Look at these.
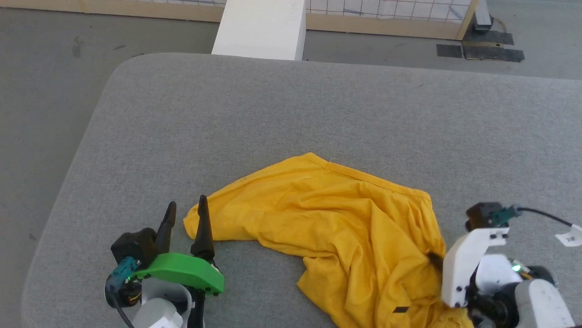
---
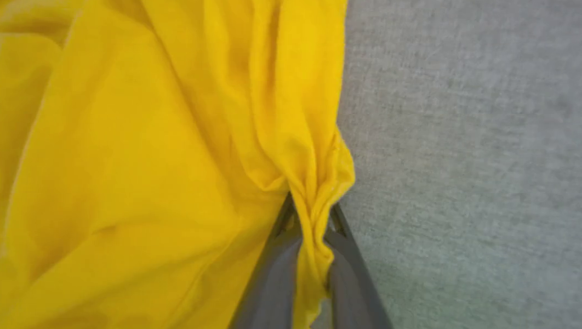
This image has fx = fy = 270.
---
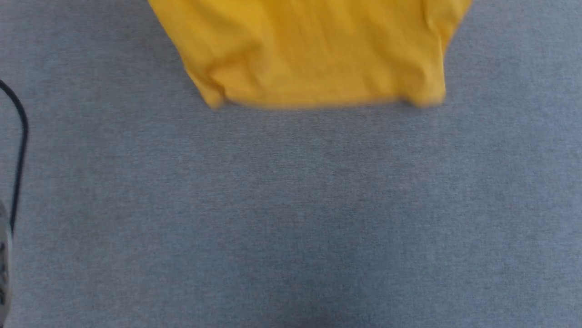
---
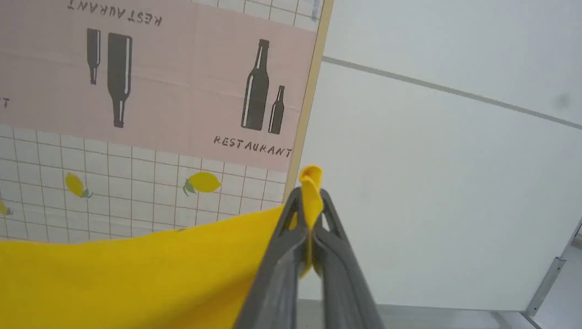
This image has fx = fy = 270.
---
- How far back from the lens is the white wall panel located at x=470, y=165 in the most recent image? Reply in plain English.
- About 83.3 centimeters.
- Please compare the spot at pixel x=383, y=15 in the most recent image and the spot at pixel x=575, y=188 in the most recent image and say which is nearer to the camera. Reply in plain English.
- Pretty sure it's the spot at pixel x=383, y=15 in the most recent image.
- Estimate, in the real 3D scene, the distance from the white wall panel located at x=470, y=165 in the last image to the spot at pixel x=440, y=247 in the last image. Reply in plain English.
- About 30.3 centimeters apart.
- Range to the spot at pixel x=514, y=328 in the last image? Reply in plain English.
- I'd say 106.6 centimeters.
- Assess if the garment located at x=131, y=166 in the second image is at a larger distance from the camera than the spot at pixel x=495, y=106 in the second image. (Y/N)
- Y
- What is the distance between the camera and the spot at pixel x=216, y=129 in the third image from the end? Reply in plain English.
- Approximately 10.3 centimeters.
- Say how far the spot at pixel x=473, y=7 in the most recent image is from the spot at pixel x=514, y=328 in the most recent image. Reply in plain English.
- 126.2 centimeters or so.
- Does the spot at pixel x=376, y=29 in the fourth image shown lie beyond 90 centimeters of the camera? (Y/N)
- N
